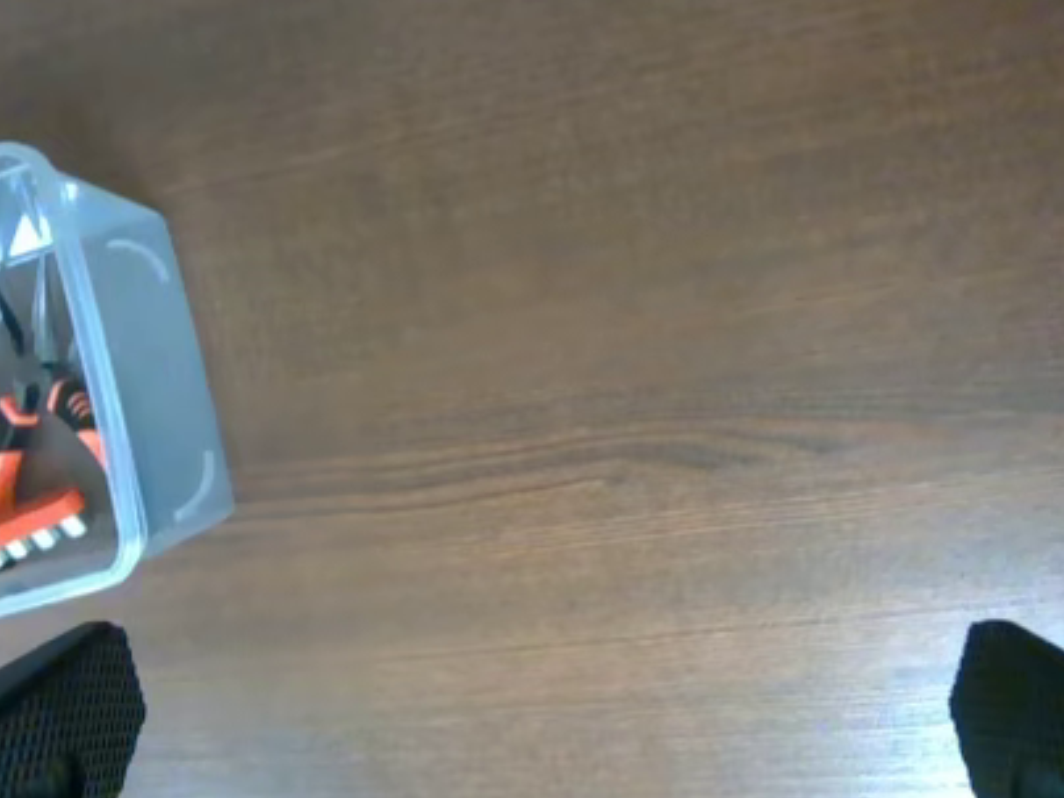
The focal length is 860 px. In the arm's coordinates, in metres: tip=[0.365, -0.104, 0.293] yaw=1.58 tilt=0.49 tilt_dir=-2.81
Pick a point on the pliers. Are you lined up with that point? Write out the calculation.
Pliers: at (3, 478)
Spot straight below the gripper: (648, 450)
Offset right in the picture ≈ -0.331 m
Offset up in the picture ≈ -0.020 m
Picture right, in the arm's axes = (cos(yaw), sin(yaw)) = (cos(1.58), sin(1.58)) = (-0.009, 1.000)
Picture up, in the arm's axes = (-sin(yaw), cos(yaw)) = (-1.000, -0.009)
Move = offset right · picture right + offset up · picture up = -0.331 · (-0.009, 1.000) + (-0.020) · (-1.000, -0.009) = (0.023, -0.331) m
Target = tip + move = (0.365, -0.104) + (0.023, -0.331) = (0.388, -0.435) m
Distance to move = √(0.023² + (-0.331)²) = 0.332 m
Lined up (within 0.02 m)? 0.332 ≥ 0.02, so no
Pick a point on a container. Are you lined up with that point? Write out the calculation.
Container: at (161, 396)
Spot straight below the gripper: (648, 450)
Offset right in the picture ≈ -0.213 m
Offset up in the picture ≈ 0.024 m
Picture right, in the arm's axes = (cos(yaw), sin(yaw)) = (cos(1.58), sin(1.58)) = (-0.009, 1.000)
Picture up, in the arm's axes = (-sin(yaw), cos(yaw)) = (-1.000, -0.009)
Move = offset right · picture right + offset up · picture up = -0.213 · (-0.009, 1.000) + 0.024 · (-1.000, -0.009) = (-0.022, -0.213) m
Target = tip + move = (0.365, -0.104) + (-0.022, -0.213) = (0.343, -0.317) m
Distance to move = √((-0.022)² + (-0.213)²) = 0.214 m
Lined up (within 0.02 m)? 0.214 ≥ 0.02, so no
